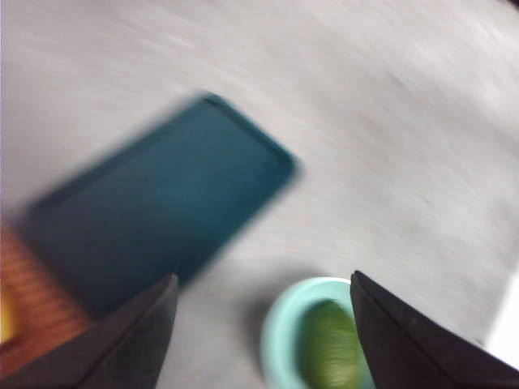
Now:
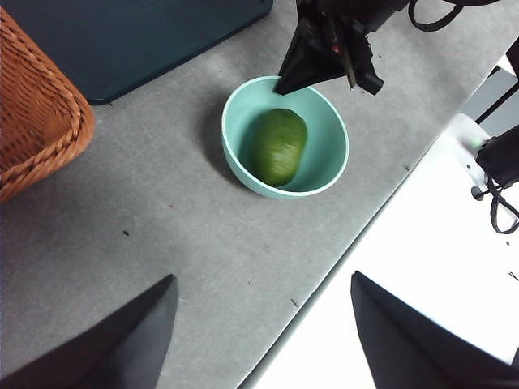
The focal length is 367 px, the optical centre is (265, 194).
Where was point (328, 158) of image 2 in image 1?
hidden
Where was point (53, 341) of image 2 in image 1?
out of view
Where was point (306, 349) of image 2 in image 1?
out of view
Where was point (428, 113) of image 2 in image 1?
[495, 259]
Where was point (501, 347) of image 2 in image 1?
out of view
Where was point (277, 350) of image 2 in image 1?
out of view
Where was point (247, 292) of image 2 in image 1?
out of view
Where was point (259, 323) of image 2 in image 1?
out of view
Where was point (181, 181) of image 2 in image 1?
out of view
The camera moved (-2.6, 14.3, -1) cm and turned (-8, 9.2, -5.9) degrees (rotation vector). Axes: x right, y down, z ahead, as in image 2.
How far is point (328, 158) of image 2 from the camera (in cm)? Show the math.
In image 1: hidden, so can't triangulate
Depth ≈ 36.2 cm
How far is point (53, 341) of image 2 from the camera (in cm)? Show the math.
In image 1: out of view, so can't triangulate
Depth ≈ 26.6 cm
